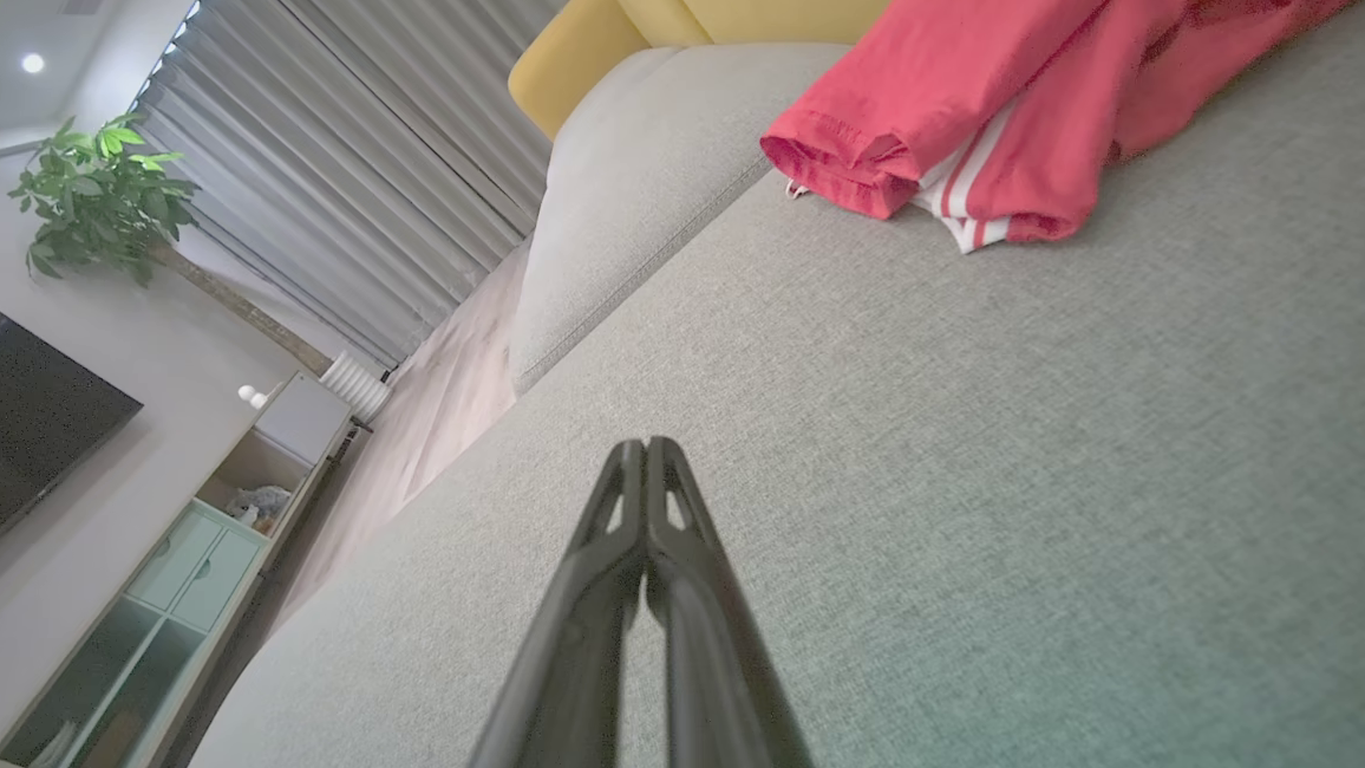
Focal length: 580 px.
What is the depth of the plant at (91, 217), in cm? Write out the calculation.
Actual span ≈ 72.5 cm
Opposite edges: (49, 275), (139, 153)
Span in pixels = √((139 − 49)² + (275 − 153)²) = 152 px
Distance = focal length × actual span / span in pixels = 580 × 72.5 / 152 = 276.6 cm
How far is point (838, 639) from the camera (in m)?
0.159
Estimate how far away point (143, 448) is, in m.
2.473
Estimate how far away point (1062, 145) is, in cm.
18.0
